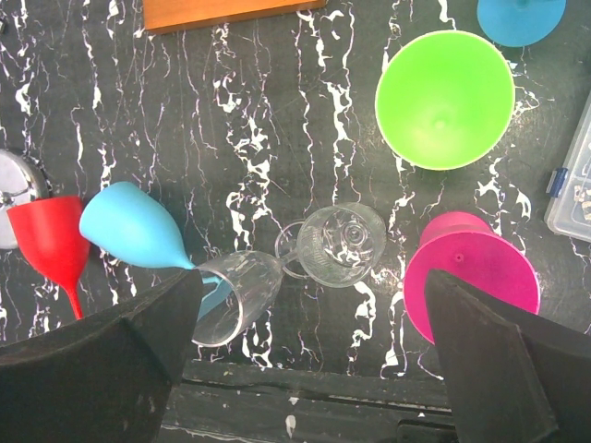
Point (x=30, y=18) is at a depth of 0.55 m.
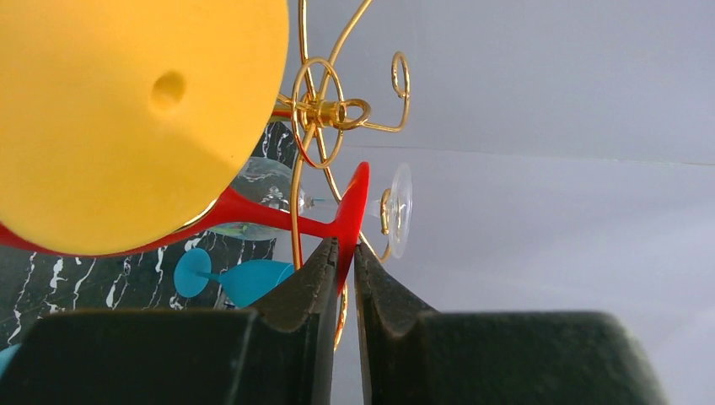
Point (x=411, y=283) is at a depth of 0.70 m.
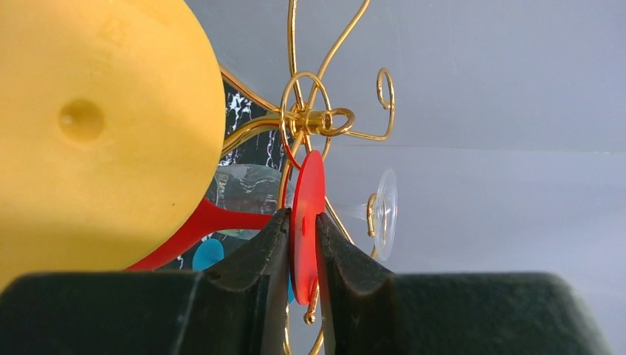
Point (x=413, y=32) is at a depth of 0.41 m.
